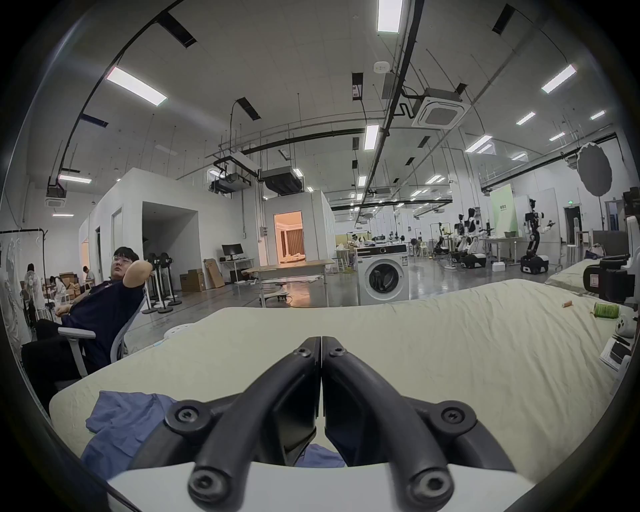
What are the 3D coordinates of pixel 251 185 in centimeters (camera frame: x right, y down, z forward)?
(-255.2, -263.1, 641.8)

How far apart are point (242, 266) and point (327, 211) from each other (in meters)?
4.026

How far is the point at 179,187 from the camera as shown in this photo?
3.877 metres

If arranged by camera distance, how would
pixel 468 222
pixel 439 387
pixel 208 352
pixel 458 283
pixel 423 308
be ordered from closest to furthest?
pixel 439 387, pixel 208 352, pixel 423 308, pixel 458 283, pixel 468 222

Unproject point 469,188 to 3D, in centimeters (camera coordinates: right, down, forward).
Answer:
(550.9, -253.2, 526.4)

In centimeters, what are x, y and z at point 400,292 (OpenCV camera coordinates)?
(90.5, 41.1, 199.3)

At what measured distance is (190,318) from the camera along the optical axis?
7.803ft

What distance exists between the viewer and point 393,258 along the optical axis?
1.975 meters

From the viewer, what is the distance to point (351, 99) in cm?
431.3

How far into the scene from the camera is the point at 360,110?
15.670 ft

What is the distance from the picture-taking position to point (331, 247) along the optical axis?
7484mm

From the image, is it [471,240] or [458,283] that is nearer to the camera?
[458,283]

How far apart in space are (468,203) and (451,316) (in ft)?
23.363

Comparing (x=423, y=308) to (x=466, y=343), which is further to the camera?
(x=423, y=308)

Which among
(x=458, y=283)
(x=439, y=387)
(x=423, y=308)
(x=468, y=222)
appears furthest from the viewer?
(x=468, y=222)

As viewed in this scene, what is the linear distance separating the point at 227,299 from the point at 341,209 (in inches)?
242.63

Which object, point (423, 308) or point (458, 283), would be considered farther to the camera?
point (458, 283)

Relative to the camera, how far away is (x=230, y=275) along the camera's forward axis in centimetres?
566.0

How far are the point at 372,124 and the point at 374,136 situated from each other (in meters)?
0.479

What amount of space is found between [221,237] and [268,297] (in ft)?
12.156

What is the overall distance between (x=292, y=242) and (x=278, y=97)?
5.250 metres

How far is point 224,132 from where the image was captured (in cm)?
504.8

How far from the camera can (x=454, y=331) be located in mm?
500
